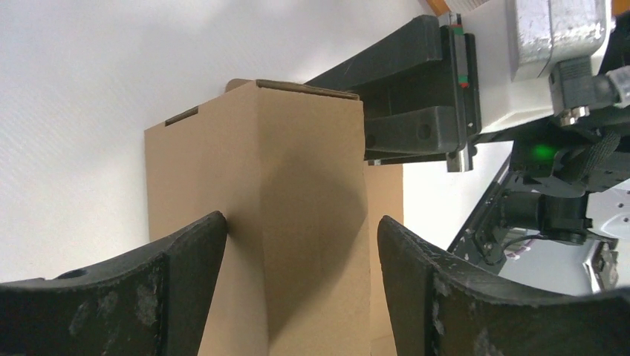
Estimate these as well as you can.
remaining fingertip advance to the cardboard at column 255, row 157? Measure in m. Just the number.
0.005

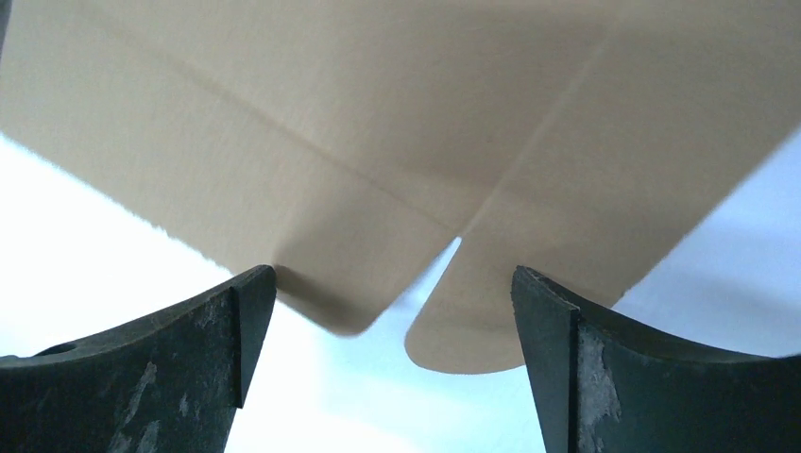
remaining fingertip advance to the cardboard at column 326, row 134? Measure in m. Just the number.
0.034

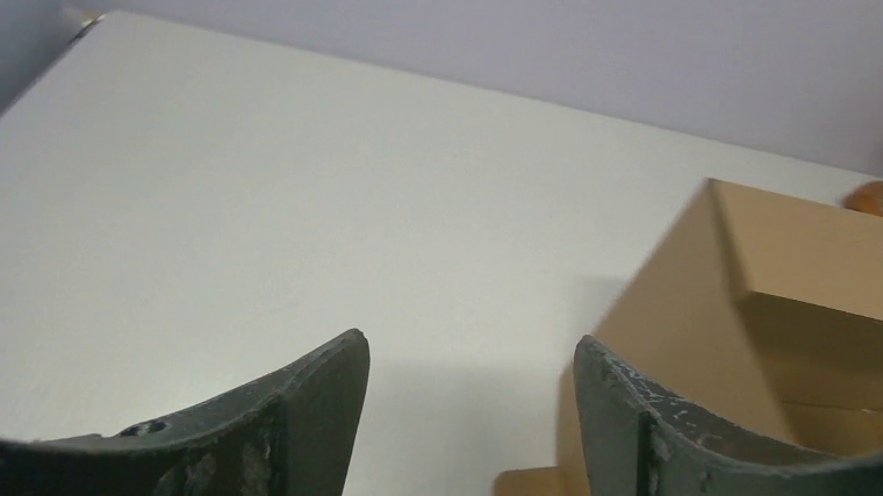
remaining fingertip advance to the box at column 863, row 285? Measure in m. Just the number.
0.046

